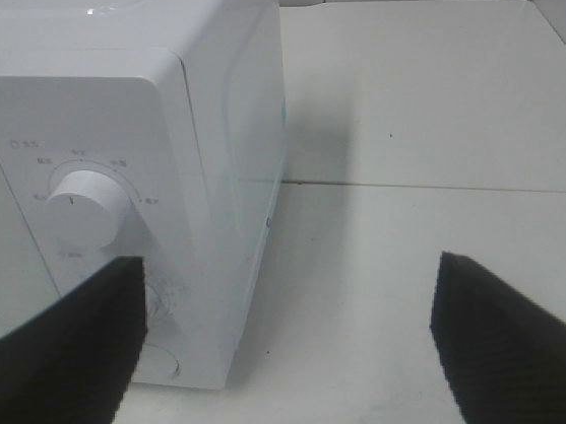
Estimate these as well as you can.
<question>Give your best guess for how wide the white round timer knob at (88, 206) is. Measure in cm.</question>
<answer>about 3.5 cm</answer>
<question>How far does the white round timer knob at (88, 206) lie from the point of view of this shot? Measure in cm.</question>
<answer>about 24.3 cm</answer>
